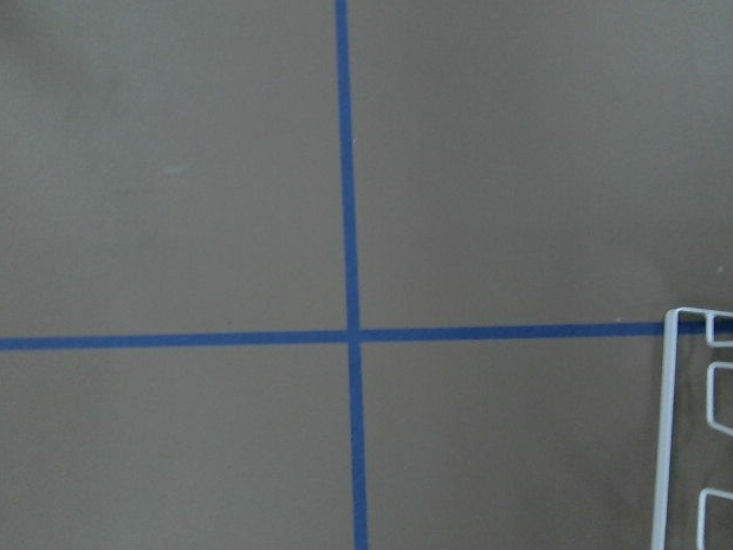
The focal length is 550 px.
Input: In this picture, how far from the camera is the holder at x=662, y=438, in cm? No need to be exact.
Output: 40 centimeters
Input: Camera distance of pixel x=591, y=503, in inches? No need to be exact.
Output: 16 inches
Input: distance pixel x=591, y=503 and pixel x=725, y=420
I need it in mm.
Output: 114 millimeters
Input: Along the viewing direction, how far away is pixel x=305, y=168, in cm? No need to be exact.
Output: 45 centimeters
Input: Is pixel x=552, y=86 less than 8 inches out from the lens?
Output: No
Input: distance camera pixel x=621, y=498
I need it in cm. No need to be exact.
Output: 40 centimeters
